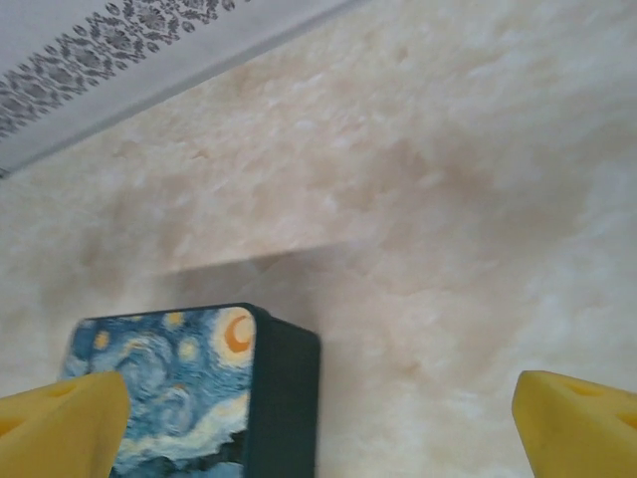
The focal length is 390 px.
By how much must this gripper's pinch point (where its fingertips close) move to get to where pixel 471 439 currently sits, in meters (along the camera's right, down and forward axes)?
(0.081, 0.070, 0.115)

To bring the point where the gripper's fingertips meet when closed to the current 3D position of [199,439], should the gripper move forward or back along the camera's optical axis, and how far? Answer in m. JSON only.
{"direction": "forward", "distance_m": 0.108}

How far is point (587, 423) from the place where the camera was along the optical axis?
69mm

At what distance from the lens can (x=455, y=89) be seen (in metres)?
0.295

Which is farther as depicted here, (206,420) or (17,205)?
(17,205)

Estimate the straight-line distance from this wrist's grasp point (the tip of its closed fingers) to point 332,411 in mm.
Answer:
173

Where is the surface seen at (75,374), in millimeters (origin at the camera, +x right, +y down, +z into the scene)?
(-170, 92, 270)

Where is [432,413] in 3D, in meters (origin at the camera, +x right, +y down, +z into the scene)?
(0.065, 0.097, 0.222)

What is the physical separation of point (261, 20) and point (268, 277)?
0.310 m

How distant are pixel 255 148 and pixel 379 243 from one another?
0.174 metres

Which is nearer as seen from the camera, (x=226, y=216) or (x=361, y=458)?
(x=361, y=458)

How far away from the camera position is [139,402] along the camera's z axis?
0.231 metres

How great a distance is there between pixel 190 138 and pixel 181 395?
311 mm

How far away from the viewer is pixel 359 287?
0.898 ft

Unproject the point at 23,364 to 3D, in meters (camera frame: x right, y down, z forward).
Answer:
(-0.335, 0.138, 0.439)

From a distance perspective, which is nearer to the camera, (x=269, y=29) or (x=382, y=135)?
(x=382, y=135)

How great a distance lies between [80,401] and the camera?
78 millimetres

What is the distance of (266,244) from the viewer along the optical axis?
329 millimetres

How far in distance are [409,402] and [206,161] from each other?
307 mm

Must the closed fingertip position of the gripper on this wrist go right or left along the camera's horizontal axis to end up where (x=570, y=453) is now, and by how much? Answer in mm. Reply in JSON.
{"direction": "right", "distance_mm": 48}

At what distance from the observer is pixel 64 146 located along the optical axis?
614 mm

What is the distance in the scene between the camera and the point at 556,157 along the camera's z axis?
0.789 ft

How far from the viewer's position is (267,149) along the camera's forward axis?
37.2 cm

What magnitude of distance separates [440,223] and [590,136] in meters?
0.102

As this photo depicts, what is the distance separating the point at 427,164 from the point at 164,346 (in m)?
0.215

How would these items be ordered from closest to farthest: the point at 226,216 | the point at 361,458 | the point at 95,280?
the point at 361,458 → the point at 226,216 → the point at 95,280

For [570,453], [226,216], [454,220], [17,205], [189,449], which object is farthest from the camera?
[17,205]
